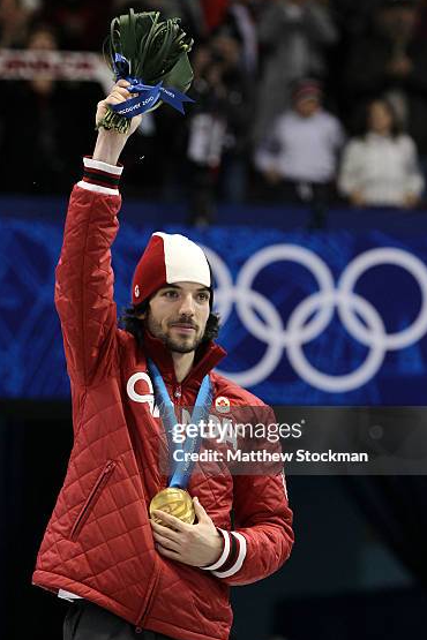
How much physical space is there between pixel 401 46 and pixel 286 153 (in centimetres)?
179

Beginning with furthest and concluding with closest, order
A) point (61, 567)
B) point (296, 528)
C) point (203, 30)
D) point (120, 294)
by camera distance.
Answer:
point (203, 30)
point (120, 294)
point (296, 528)
point (61, 567)

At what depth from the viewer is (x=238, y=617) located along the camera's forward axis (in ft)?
55.1

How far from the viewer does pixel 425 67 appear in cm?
1794

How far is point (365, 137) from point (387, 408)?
8.48 m

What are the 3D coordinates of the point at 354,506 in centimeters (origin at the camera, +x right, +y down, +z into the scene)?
(85, 113, 1761)

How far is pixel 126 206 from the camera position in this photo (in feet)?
48.9

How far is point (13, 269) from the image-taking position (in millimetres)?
14727

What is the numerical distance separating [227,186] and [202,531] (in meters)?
8.64

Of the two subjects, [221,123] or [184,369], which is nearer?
[184,369]

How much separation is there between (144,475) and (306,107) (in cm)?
968

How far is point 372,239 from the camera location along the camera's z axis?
14.9 metres

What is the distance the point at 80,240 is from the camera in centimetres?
729

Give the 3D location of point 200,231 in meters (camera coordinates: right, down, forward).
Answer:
(-0.07, -0.45, 14.77)

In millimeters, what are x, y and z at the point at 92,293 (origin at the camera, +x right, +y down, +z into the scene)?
(-306, -67, 7391)

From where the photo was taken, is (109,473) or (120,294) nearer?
(109,473)

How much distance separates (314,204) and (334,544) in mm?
2828

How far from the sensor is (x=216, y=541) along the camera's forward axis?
23.8 ft

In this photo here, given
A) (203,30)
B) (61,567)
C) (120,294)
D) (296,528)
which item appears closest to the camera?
(61,567)

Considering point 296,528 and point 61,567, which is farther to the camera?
point 296,528

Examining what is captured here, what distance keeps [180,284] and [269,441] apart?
0.51m

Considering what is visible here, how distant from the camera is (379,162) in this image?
16.2m

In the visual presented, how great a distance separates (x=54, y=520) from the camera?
733cm
